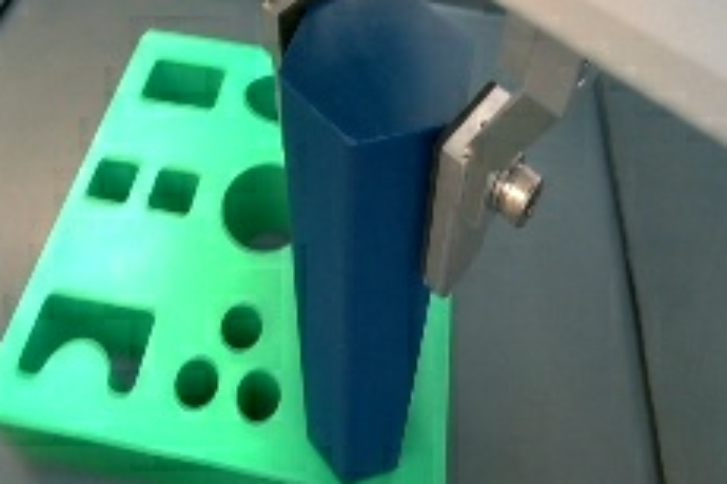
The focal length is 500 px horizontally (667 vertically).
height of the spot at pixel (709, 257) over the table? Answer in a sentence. Relative to the table, the height of the spot at pixel (709, 257) is 4.5 centimeters.
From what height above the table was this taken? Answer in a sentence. The lens's height over the table is 27.6 centimeters.
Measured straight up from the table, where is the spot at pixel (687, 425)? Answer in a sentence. The spot at pixel (687, 425) is 2.1 centimeters above the table.
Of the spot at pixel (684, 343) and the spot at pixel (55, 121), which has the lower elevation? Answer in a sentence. Of the spot at pixel (684, 343) and the spot at pixel (55, 121), the spot at pixel (55, 121) is lower.
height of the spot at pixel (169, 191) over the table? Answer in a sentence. Measured up from the table, the spot at pixel (169, 191) is at 3.4 centimeters.
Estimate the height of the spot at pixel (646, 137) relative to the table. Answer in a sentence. Relative to the table, the height of the spot at pixel (646, 137) is 3.0 centimeters.
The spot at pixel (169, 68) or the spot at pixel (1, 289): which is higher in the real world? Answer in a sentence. The one that's higher is the spot at pixel (169, 68).
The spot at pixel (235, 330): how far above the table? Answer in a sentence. The spot at pixel (235, 330) is 3.5 centimeters above the table.
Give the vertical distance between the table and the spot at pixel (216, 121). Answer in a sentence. Measured up from the table, the spot at pixel (216, 121) is at 4.9 centimeters.
